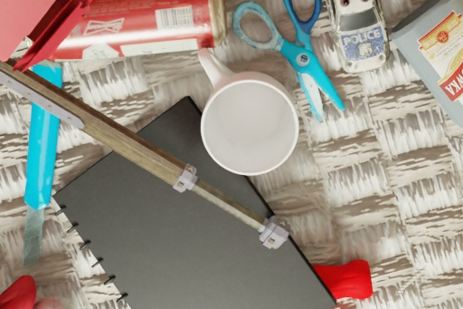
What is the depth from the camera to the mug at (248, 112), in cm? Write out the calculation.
Edge pixels: (199, 49), (279, 167)
True size parallel to the image plane ≈ 12.3 cm
Apparent size = √((279 - 199)² + (167 - 49)²) = 143 px
Focal length ≈ 830 px
Distance = focal length · true size / apparent size = 830 · 12.3 / 143 = 71.4 cm
